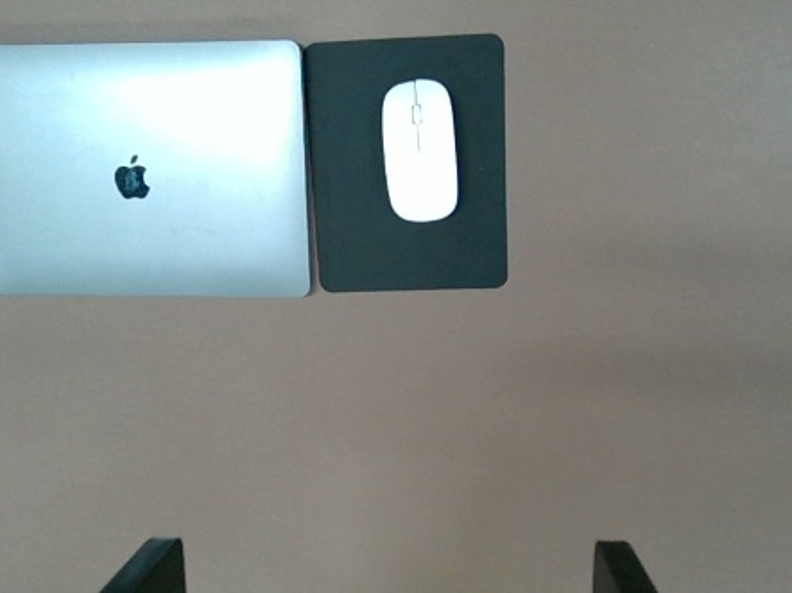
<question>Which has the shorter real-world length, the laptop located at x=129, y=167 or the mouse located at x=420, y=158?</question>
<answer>The mouse</answer>
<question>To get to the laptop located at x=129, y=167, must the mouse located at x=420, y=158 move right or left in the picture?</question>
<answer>Left</answer>
